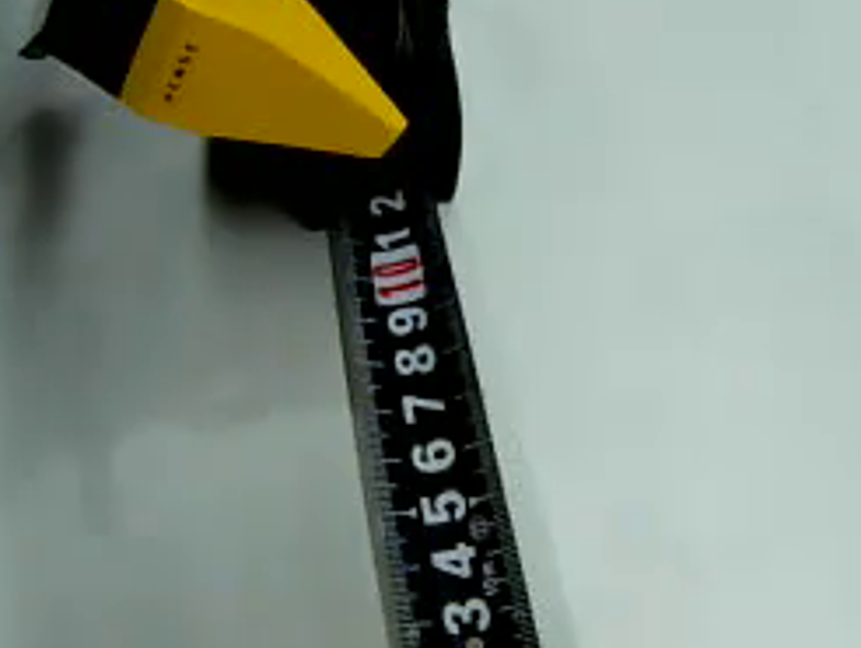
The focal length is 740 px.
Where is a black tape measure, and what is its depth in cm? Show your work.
Position in the image: (449, 572)
Endpoints: (368, 510), (497, 480)
Span in pixels = sqrt((497 - 368)^2 + (510 - 480)^2) = 132 px
True span: about 2.3 cm
Distance from the camera = focal length * true span / span in pixels = 740 * 2.3 / 132 = 12.9 cm
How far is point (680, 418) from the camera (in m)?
0.15
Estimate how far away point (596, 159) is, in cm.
17.6
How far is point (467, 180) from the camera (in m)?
0.18
